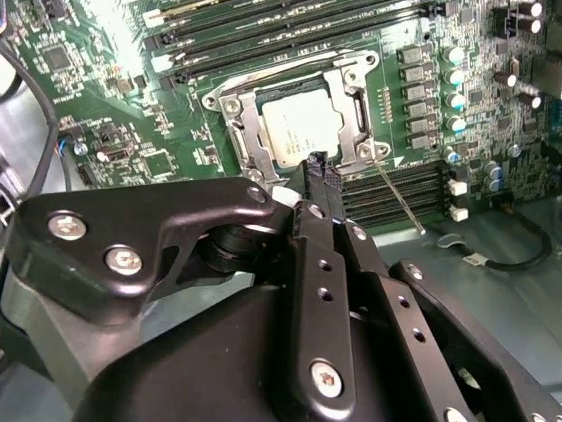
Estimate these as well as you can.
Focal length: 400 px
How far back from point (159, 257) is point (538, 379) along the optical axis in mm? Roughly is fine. Close to 94 mm.
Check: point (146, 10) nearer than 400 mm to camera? Yes.
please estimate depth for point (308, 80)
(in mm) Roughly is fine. That's 222 mm.
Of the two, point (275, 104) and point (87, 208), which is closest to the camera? point (87, 208)
